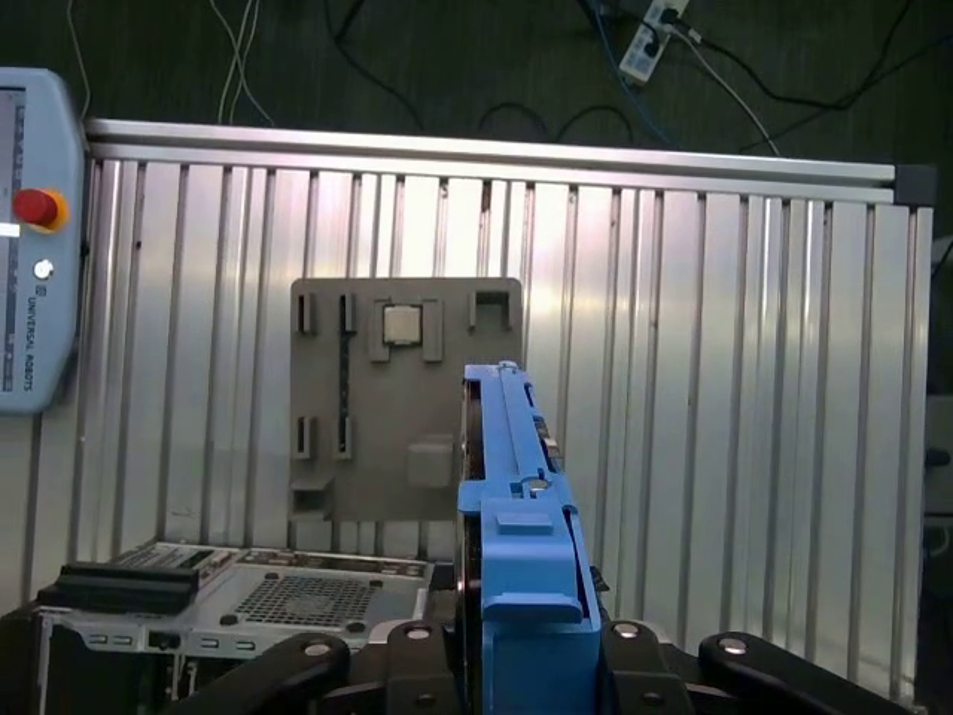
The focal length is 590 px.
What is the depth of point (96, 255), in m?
0.538
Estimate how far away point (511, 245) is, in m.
0.545
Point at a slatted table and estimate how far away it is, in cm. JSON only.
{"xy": [715, 374], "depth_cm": 54.3}
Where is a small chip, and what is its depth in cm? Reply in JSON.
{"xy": [399, 322], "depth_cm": 52.3}
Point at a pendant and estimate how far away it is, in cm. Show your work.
Pixel: (37, 240)
Endpoints: (43, 69), (43, 410)
Apparent size = 410 - 69 = 341 px
True size ≈ 29.3 cm
Distance from the camera = focal length × true size / apparent size = 590 × 29.3 / 341 = 50.7 cm
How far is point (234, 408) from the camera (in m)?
0.538
